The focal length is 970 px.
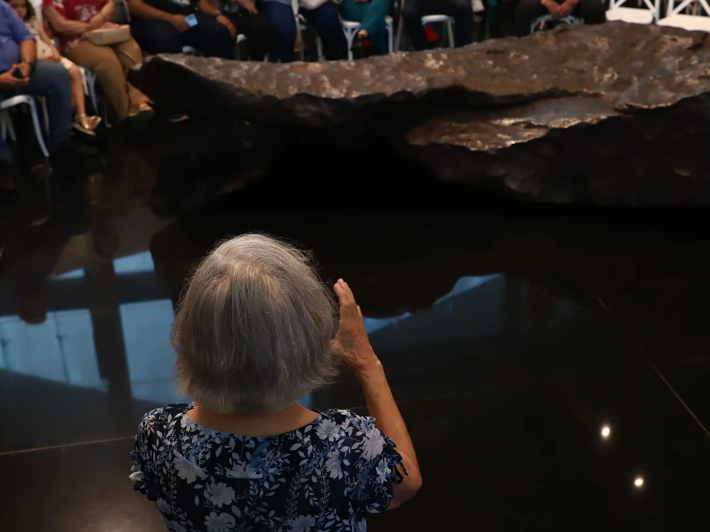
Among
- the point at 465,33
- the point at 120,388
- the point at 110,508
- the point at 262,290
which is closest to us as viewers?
the point at 262,290

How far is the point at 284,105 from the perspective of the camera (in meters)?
4.11

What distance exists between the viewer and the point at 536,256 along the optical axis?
12.6ft

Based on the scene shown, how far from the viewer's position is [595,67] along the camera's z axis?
430 centimetres

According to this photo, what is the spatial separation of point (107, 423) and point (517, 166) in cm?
207

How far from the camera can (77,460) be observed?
2798 mm

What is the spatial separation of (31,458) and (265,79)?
1.97 m

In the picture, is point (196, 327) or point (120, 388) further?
point (120, 388)

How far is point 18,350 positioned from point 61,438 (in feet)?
1.86

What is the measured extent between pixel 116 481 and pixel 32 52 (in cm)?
297

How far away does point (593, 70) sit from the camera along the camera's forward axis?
4282 mm

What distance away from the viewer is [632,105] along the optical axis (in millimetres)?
3974

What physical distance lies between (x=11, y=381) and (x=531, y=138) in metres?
2.25

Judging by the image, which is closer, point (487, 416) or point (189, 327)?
point (189, 327)

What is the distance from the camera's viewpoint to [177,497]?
1.26 meters

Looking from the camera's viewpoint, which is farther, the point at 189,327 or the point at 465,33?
the point at 465,33

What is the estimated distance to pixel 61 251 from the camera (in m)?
4.02

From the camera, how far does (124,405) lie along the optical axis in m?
3.02

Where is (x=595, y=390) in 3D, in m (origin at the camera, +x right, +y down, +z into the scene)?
(0.74, 0.38, 3.01)

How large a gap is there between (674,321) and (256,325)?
8.16 feet

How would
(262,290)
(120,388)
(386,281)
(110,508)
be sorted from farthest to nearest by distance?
(386,281)
(120,388)
(110,508)
(262,290)

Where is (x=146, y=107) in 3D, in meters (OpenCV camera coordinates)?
(-1.20, -0.91, 5.58)

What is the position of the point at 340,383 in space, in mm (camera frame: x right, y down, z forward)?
(-46, 371, 3102)
